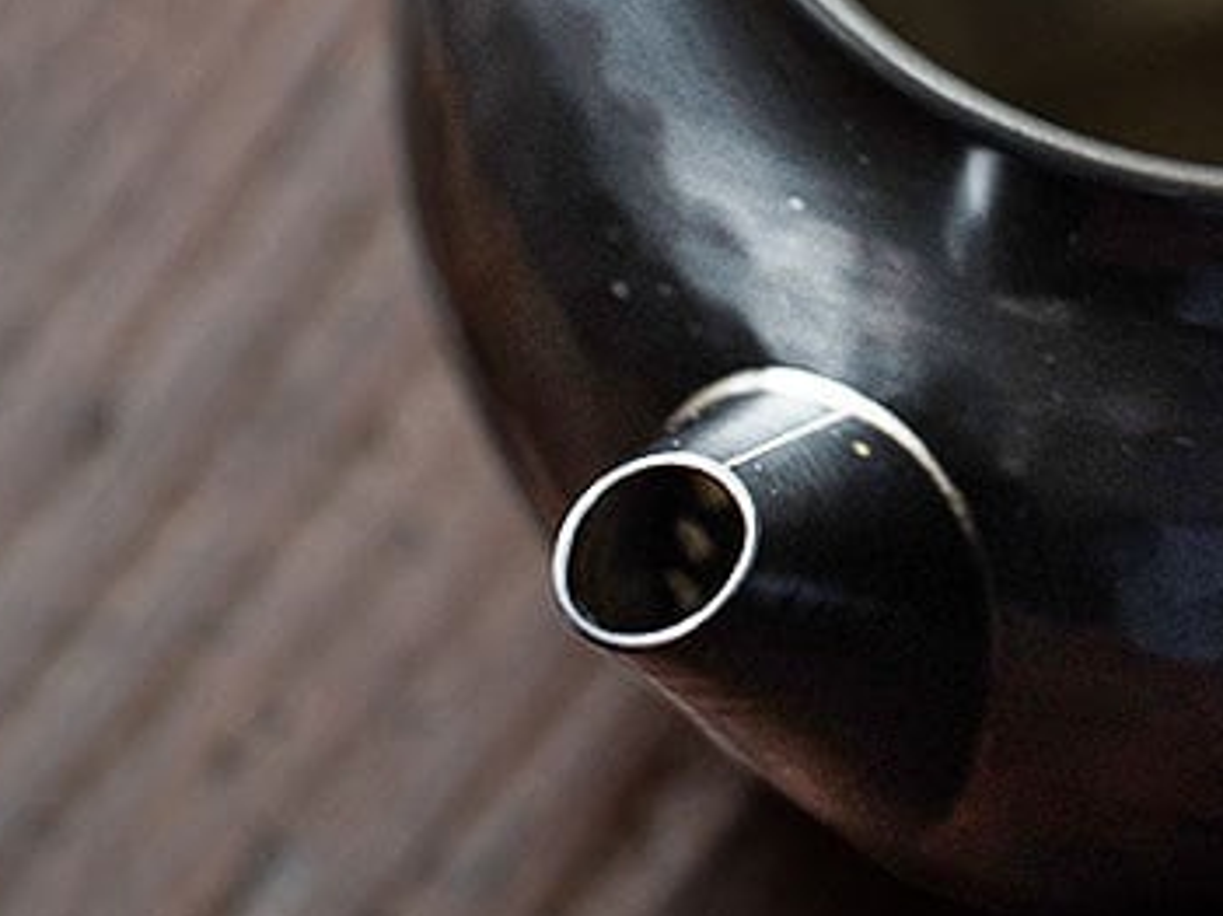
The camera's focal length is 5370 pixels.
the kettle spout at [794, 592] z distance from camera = 31 centimeters
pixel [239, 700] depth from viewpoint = 41 centimeters
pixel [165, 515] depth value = 41 centimeters
